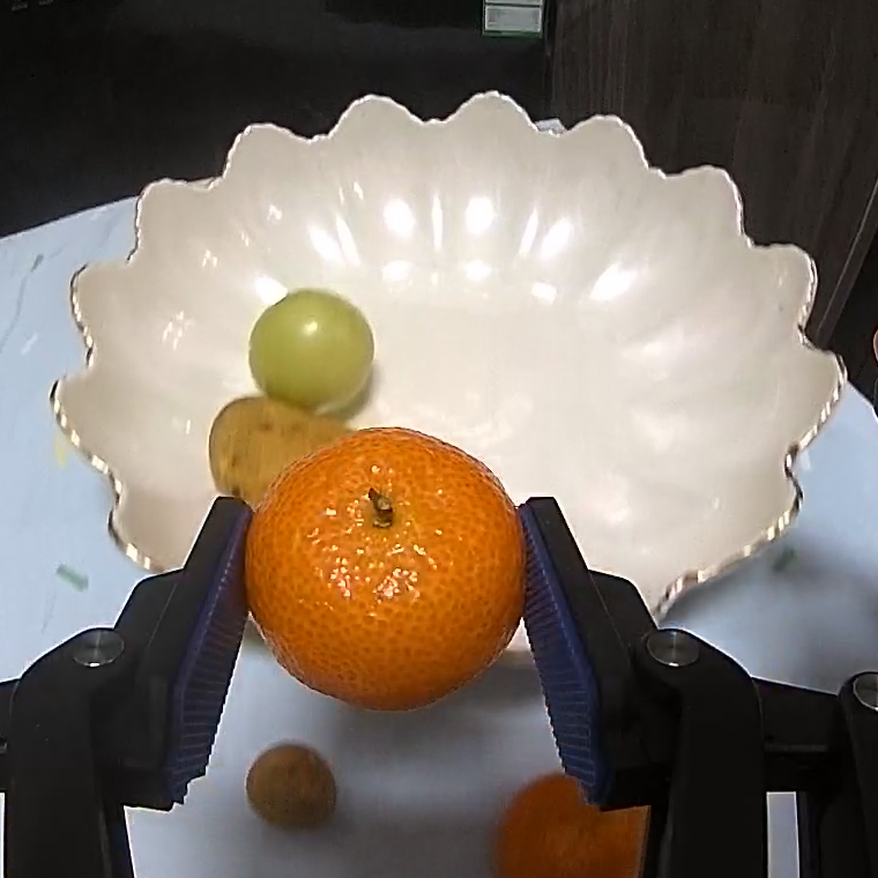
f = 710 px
How wide do my fingers need to spread to hold the large orange mandarin at (381,551) (centimeters)? -> approximately 4.2cm
Between the white scalloped bowl at (574,312) and the large orange mandarin at (381,551), which is nearer the lens? -> the large orange mandarin
How far off is the large orange mandarin at (381,551) from the white scalloped bowl at (574,312) (centimeters)? -> approximately 24.5cm
